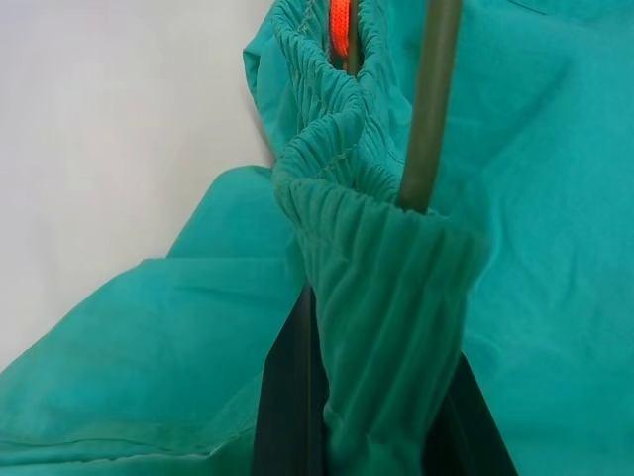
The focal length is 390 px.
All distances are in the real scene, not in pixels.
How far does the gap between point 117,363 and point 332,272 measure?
11.3 cm

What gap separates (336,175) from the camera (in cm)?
7.9

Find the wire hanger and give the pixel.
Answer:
(425, 128)

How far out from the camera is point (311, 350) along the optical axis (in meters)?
0.06

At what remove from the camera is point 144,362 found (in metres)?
0.14

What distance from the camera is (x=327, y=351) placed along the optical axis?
0.06 meters

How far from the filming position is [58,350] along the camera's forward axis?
14.4 cm

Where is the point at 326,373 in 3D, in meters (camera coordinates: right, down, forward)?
(0.001, 0.021, 0.062)

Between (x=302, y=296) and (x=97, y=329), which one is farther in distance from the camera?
(x=97, y=329)

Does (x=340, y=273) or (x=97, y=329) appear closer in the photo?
(x=340, y=273)

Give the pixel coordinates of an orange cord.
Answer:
(340, 26)

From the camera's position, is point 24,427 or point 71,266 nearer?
point 24,427

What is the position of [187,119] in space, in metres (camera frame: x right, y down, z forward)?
(-0.065, -0.061, 0.197)

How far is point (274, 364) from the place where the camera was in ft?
0.21

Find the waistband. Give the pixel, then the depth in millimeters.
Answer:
(370, 326), 59 millimeters

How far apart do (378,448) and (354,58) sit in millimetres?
99

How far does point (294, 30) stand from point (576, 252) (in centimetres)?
11.9

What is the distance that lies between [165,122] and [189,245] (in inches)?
3.00

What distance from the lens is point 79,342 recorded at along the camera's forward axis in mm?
144

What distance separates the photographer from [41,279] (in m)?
0.18
